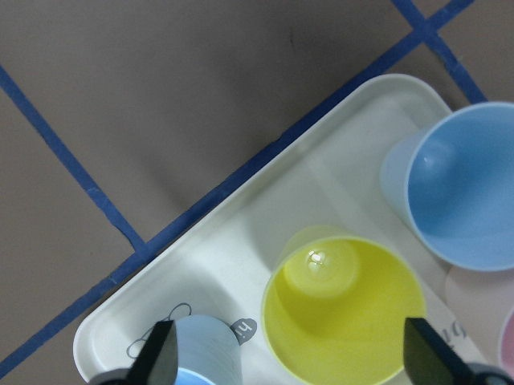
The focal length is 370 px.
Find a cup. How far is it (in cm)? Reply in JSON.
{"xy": [344, 308], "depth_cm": 22.5}
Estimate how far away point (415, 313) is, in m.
0.188
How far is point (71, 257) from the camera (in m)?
0.252
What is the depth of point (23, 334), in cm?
26.0
